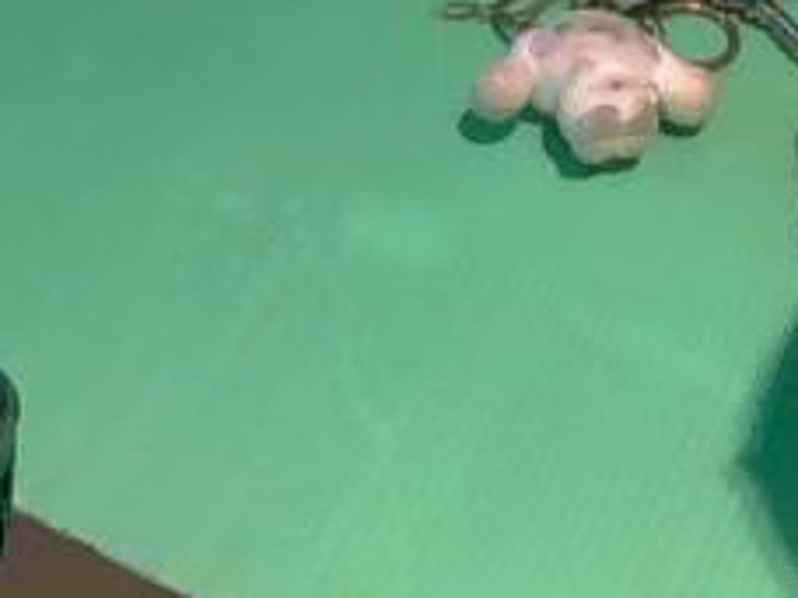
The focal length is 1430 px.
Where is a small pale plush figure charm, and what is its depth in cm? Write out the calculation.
Position in the image: (589, 68)
Edge pixels: (509, 46), (691, 128)
Apparent size = √((691 - 509)² + (128 - 46)²) = 200 px
Real size ≈ 4.5 cm
Distance = focal length · real size / apparent size = 1430 · 4.5 / 200 = 32.2 cm
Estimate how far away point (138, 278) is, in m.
0.310
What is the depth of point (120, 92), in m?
0.342
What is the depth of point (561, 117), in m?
0.315
